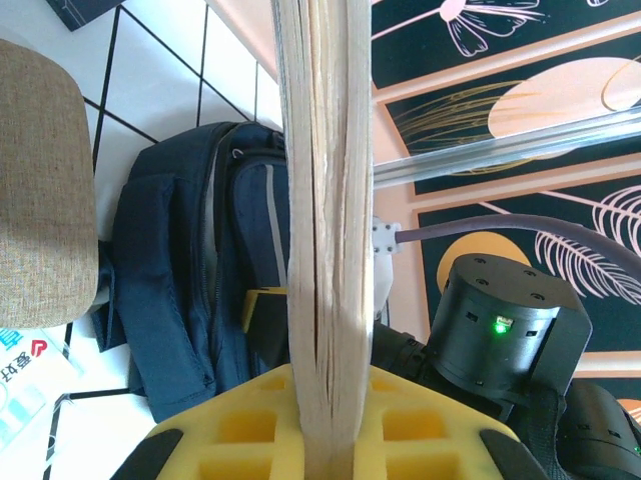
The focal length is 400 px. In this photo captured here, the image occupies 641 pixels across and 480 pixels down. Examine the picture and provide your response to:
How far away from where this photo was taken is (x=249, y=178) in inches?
13.34

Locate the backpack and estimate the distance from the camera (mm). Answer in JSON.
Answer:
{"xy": [190, 280], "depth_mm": 257}

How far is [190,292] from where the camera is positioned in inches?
10.09

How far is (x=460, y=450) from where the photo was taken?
58 mm

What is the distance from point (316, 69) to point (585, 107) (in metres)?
0.842

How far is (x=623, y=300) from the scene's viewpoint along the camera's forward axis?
2.245 feet

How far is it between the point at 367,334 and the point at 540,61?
0.692 meters

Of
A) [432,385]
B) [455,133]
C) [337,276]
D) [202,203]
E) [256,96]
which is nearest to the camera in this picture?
[337,276]

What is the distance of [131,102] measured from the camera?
317 mm

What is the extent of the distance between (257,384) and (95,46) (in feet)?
1.039

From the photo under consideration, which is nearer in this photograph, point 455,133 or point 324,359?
point 324,359

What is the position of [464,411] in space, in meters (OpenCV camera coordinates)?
(0.026, 0.030, 0.070)

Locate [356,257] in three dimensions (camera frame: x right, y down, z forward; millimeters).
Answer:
(6, 3, 65)

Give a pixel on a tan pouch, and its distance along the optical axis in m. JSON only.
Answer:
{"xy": [45, 189], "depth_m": 0.212}

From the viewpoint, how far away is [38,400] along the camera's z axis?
8.83 inches

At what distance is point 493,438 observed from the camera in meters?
0.061

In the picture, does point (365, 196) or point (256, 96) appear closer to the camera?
point (365, 196)

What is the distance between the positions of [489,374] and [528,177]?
28.23 inches

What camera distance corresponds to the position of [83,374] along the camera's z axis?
0.820 ft
